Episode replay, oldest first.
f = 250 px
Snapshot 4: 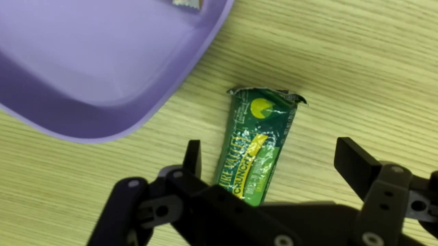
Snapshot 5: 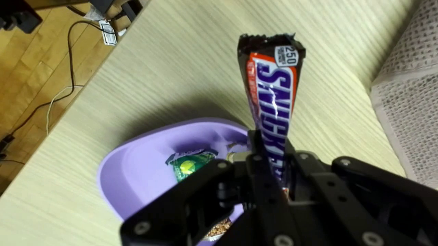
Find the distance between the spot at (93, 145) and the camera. 10.6 inches.
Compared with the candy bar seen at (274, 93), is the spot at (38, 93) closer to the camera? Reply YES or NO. NO.
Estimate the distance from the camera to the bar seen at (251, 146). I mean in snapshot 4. 6.7 inches.
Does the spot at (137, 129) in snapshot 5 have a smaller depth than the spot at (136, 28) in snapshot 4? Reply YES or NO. NO.
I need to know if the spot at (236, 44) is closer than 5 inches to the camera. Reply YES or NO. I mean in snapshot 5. NO.
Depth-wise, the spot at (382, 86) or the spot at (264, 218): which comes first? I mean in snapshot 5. The spot at (264, 218).
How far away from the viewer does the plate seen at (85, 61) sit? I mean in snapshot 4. 6.9 inches.
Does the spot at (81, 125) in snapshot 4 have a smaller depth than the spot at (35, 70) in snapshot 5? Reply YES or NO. YES.
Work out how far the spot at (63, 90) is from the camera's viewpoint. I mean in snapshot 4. 7.2 inches.
